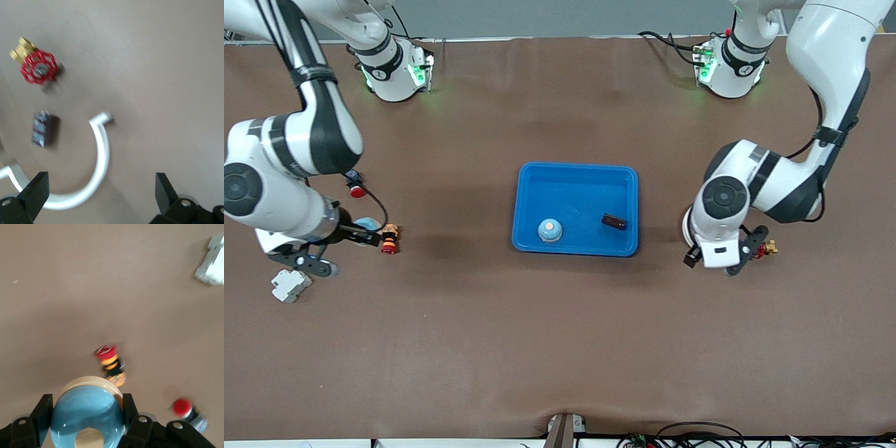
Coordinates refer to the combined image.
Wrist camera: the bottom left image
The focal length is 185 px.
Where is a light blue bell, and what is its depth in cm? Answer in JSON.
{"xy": [87, 421], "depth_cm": 12.8}
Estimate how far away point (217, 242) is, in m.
0.31
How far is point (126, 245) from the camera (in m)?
0.32
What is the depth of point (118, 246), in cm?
32.3
